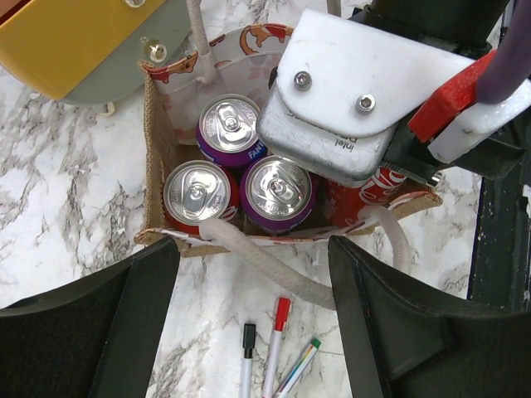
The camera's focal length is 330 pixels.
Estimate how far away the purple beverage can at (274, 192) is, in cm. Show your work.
True size ~ 6.1 cm
Endpoints: (245, 173), (308, 215)
Size in the image = sqrt((308 - 245)**2 + (215 - 173)**2) = 76 px
Depth = focal length * true size / size in the image = 330 * 6.1 / 76 = 26.5 cm
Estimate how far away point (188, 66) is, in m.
0.251
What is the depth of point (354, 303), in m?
0.103
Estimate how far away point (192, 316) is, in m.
0.350
